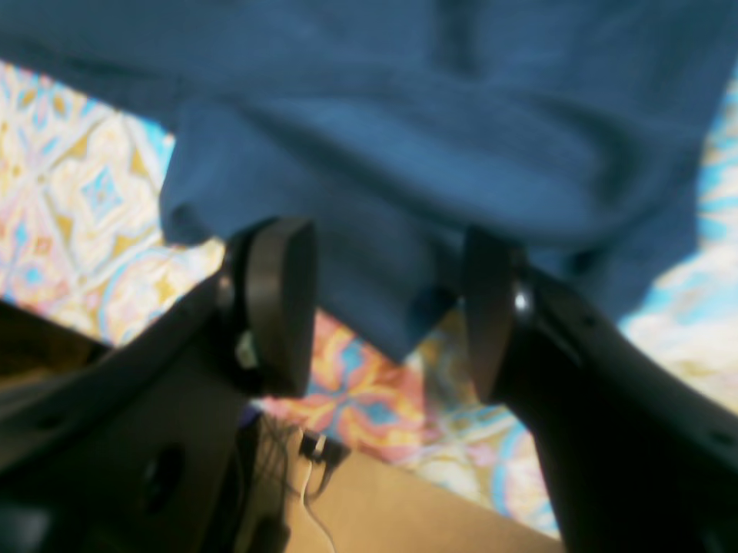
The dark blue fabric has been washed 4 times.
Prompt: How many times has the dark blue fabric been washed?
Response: 4 times

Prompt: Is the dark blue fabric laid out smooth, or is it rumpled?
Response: The dark blue fabric is rumpled, with loose folds in it.

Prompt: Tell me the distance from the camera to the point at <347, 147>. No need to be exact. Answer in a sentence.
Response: From the viewpoint of this photo, the point at <347, 147> is 0.18 meters away.

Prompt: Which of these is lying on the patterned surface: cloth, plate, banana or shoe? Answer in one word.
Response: Cloth

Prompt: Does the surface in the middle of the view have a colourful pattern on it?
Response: Yes, a colourful pattern.

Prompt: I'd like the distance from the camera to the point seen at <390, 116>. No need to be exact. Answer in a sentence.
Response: From the lens, the point seen at <390, 116> is about 0.18 meters away.

